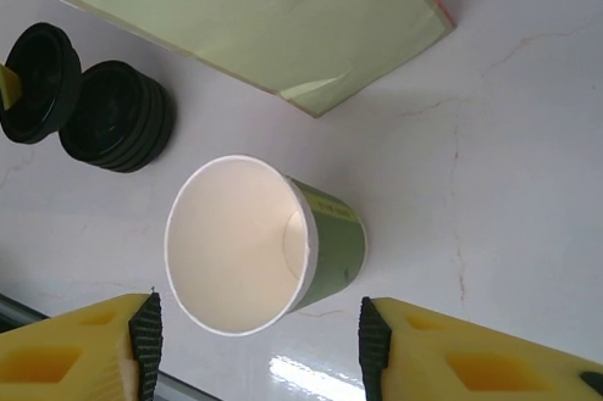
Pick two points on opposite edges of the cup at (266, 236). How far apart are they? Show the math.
Real span ~ 8.2 cm
Edge pixels: (218, 333), (294, 181)
Apparent span = sqrt((294 - 218)**2 + (333 - 181)**2) = 170 px
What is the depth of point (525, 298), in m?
0.25
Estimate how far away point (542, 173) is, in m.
0.26
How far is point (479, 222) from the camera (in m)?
0.27
